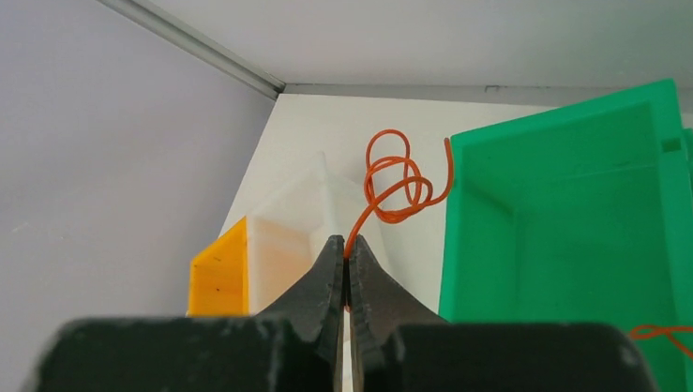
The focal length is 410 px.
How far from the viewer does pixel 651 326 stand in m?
0.218

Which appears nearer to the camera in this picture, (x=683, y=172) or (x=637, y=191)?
(x=683, y=172)

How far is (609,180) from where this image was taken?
25.5 cm

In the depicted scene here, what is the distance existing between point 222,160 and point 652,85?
58.9 cm

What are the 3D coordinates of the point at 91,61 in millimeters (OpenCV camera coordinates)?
(-337, -178, 533)

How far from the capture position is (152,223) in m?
0.620

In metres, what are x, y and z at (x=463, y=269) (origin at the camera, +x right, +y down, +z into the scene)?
(0.070, 0.044, 0.239)

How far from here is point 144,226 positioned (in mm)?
613

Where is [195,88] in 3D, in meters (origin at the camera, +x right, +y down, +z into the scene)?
(-0.231, -0.164, 0.618)

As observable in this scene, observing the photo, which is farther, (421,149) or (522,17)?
(421,149)

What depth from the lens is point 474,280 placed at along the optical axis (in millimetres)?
244

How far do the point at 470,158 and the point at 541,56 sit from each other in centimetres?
11.1

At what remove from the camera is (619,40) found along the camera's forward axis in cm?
24.9

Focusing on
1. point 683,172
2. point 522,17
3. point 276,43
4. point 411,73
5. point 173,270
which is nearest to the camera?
point 683,172

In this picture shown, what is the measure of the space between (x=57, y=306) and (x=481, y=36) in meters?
0.632

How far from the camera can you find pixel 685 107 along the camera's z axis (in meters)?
0.247

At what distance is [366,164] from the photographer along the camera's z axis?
43.3cm

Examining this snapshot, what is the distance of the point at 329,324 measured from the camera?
72 mm

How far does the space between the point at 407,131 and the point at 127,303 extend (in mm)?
504

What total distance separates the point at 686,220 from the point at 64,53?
0.641 metres

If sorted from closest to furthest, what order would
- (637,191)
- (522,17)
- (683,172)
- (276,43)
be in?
(683,172) < (637,191) < (522,17) < (276,43)

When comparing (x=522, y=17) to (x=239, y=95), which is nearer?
(x=522, y=17)

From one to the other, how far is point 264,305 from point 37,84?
41.4 centimetres
